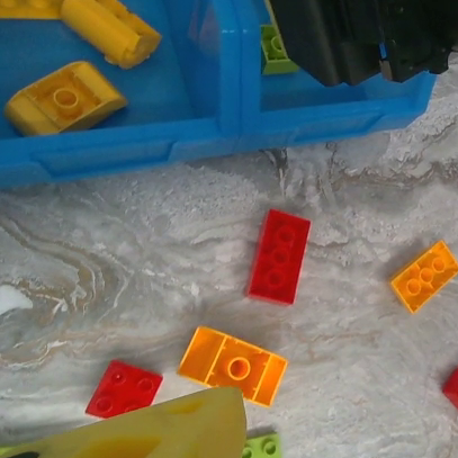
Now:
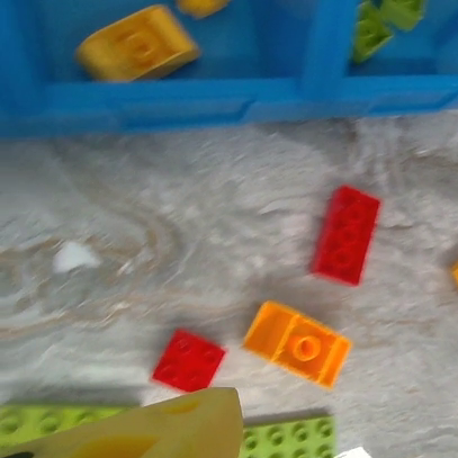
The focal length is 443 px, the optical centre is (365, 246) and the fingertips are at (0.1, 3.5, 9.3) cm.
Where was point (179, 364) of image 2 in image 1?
[113, 395]
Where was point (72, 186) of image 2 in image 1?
[1, 233]
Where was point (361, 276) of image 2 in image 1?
[296, 294]
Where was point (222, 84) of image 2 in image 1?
[140, 128]
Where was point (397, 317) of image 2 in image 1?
[339, 332]
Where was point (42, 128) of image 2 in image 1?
out of view
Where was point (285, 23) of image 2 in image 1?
[201, 67]
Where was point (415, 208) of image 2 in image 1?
[350, 225]
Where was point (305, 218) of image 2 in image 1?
[239, 244]
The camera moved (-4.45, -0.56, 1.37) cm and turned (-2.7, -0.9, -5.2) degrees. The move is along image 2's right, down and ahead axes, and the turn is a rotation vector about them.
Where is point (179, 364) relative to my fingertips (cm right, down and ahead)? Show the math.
Match in image 1: (113, 395)
Lens distortion: small
Without the rotation = (113, 395) rotated by (2.7, 0.9, 5.2) degrees = (114, 348)
Disparity in x = 114 - 179 = -65 px
Pixels from centre = 114 - 365 = -251 px
Depth = (focal length × move right - pixels from centre × move ahead) / disparity = (443 × (-4.45) - (-251) × 1.37) / (-65) = (-1971.35 - (-343.87)) / (-65) = -1627.48 / (-65) = 25.0 cm
Right of the camera = (x - centre x) × depth / focal length = (179 - 365) × 25.0 / 443 = -10.5 cm
Down from the camera = (y - centre y) × depth / focal length = (364 - 246) × 25.0 / 443 = 6.7 cm
From the fingertips = (right, down, depth) - fingertips = (-10.5, 6.7, 25.0) - (0.1, 3.5, 9.3) = (-10.6, 3.2, 15.7) cm
If I closed now, would that point be between the fingertips? no
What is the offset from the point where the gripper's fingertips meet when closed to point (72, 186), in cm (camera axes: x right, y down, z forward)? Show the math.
Match in image 1: (1, 233)
Lens distortion: small
Without the rotation = (1, 233) rotated by (2.7, 0.9, 5.2) degrees = (15, 180)
Disparity in x = 15 - 72 = -57 px
Pixels from centre = 15 - 365 = -350 px
Depth = (focal length × move right - pixels from centre × move ahead) / disparity = (443 × (-4.45) - (-350) × 1.37) / (-57) = (-1971.35 - (-479.5)) / (-57) = -1491.85 / (-57) = 26.2 cm
Right of the camera ≈ -17.6 cm
Down from the camera ≈ -3.6 cm
From the fingertips = (right, down, depth) - fingertips = (-17.6, -3.6, 26.2) - (0.1, 3.5, 9.3) = (-17.7, -7.1, 16.9) cm
If I closed now, would that point be between the fingertips? no
